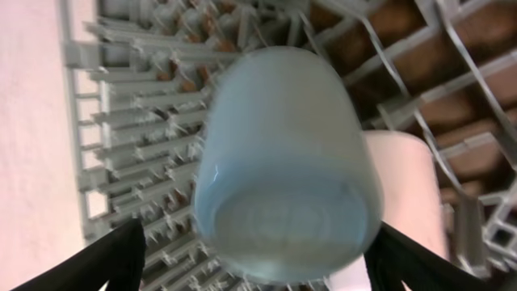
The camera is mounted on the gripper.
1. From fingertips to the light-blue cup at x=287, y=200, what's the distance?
3 centimetres.
